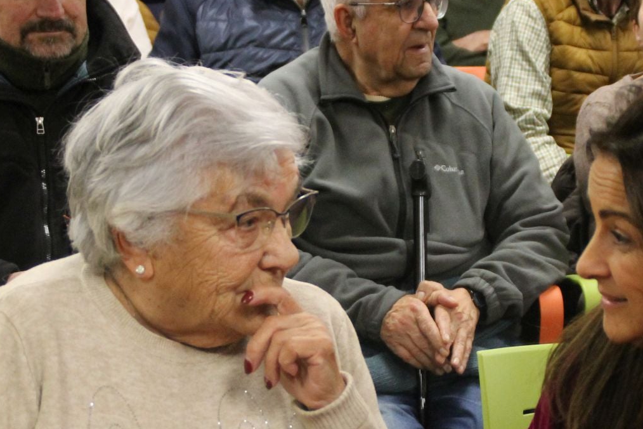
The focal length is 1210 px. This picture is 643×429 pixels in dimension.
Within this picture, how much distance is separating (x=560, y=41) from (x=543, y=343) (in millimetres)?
1323

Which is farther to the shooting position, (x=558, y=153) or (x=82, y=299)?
(x=558, y=153)

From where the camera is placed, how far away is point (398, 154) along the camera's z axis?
277 centimetres

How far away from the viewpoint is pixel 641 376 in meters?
1.49

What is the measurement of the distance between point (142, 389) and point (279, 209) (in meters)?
0.30

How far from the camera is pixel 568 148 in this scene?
147 inches

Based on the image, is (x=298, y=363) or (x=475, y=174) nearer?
(x=298, y=363)

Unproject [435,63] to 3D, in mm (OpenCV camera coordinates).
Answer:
(280, -369, 2966)

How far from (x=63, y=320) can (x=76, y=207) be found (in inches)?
6.6

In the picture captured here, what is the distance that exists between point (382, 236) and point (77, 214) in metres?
1.16

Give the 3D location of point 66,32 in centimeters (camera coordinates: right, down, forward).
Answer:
(-54, -39, 264)

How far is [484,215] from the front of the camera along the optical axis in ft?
9.41

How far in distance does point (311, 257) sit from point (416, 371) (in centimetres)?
34

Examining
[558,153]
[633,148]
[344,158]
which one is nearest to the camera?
[633,148]

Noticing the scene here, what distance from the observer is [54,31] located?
2.62m

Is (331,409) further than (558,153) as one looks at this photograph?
No

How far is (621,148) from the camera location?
1.41m

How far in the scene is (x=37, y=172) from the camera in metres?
2.60

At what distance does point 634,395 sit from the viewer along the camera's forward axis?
4.84 feet

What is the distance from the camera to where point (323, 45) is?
2.90 metres

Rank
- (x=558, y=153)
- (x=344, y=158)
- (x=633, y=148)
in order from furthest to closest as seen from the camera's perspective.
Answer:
(x=558, y=153)
(x=344, y=158)
(x=633, y=148)

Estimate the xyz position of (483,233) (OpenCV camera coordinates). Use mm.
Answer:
(380, 44, 2827)

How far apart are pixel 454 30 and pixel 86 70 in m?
2.54
